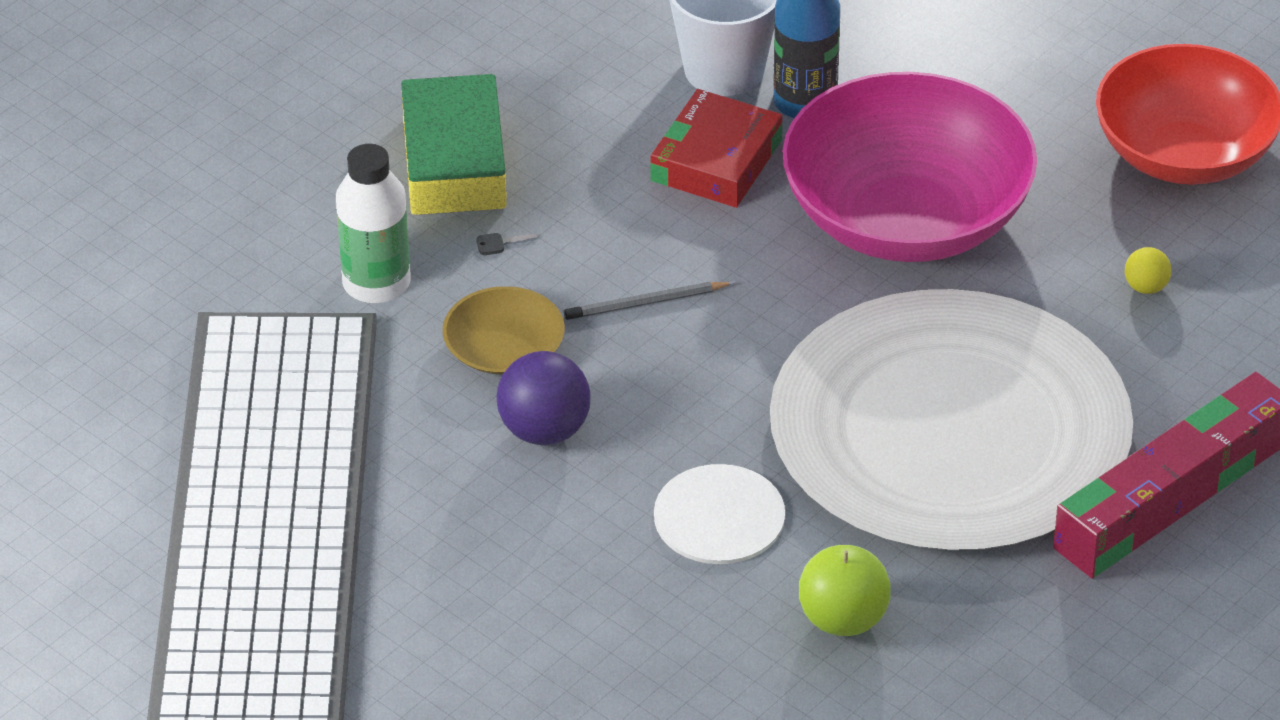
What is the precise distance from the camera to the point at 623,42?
3347 millimetres

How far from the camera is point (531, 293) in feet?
10.244

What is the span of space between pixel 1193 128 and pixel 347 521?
2.462 ft

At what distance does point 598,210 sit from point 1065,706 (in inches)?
22.91

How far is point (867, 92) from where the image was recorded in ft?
10.598

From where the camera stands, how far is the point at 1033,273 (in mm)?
3160

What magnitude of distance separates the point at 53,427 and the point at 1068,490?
0.723m

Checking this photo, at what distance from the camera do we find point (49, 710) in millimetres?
2869

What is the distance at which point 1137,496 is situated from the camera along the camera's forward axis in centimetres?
293.8

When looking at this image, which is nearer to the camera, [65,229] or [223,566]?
[223,566]

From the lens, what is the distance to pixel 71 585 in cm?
294.8

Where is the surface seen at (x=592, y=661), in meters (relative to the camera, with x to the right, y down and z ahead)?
(-0.032, 0.204, 2.896)

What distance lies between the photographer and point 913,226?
3191mm

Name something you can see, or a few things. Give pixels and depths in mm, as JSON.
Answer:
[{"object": "pencil", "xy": [643, 299], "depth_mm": 3134}]

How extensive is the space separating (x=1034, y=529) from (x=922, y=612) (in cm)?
10.3

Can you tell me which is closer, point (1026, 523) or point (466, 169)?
point (1026, 523)

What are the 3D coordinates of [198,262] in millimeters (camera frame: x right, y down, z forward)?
(-328, -72, 3175)
